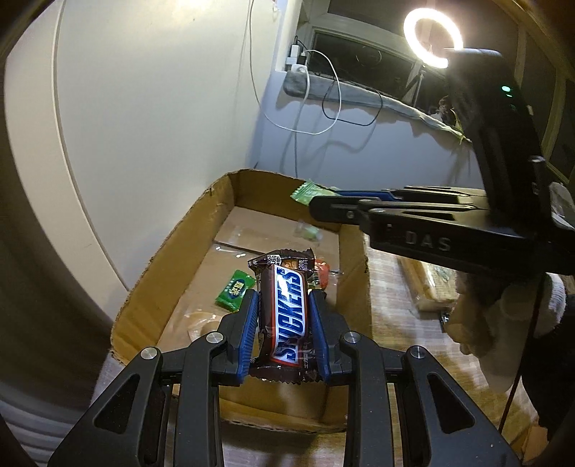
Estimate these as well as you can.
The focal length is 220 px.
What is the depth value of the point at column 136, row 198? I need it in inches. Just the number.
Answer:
7
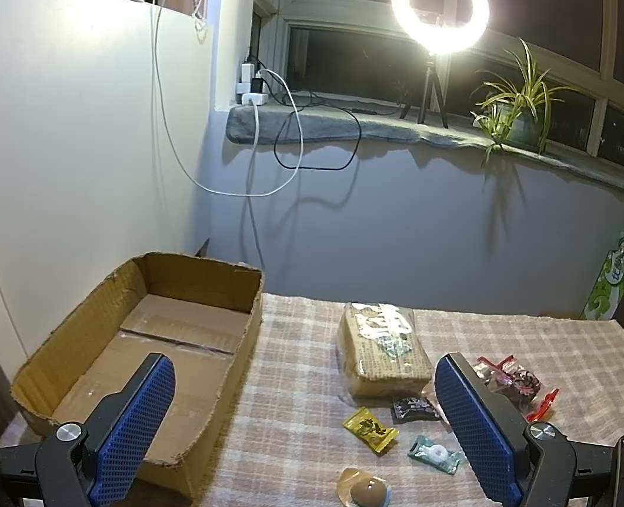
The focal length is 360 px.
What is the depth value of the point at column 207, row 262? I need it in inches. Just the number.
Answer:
16
